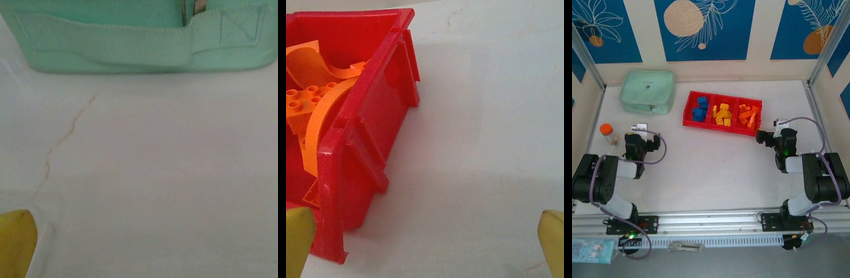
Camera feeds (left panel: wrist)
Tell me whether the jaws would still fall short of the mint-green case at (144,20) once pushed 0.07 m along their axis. Yes
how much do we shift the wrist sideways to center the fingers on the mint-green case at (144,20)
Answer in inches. Left 0.7 in
